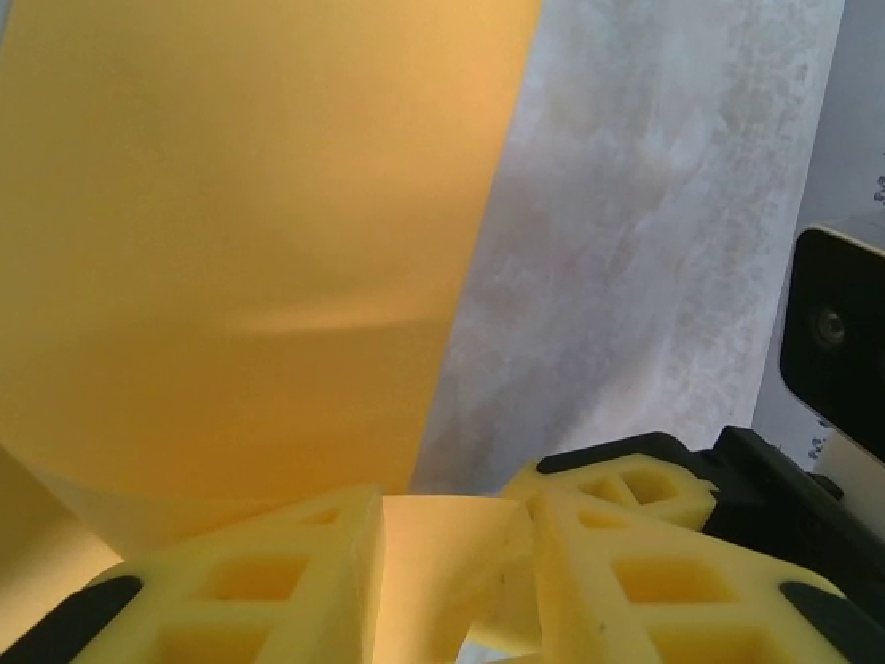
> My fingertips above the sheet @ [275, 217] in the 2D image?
No.
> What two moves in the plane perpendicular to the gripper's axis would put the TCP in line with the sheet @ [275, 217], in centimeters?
In the tool frame, pointing the fingers straight at the sheet @ [275, 217] calls for a shift of 3.1cm to the left and 3.6cm up.
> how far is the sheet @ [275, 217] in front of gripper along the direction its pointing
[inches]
The gripper's remaining advance to be level with the sheet @ [275, 217] is 1.2in.
